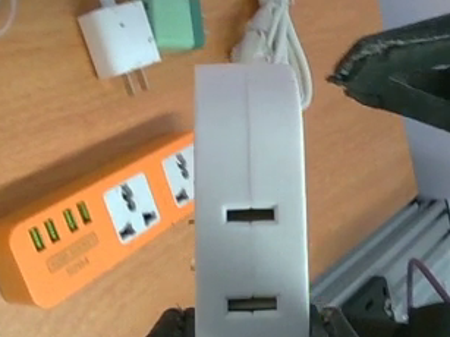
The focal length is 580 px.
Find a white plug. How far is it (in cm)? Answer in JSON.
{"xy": [117, 31], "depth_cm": 35.7}
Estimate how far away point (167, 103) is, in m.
0.417
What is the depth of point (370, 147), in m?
0.640
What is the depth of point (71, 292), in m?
0.308
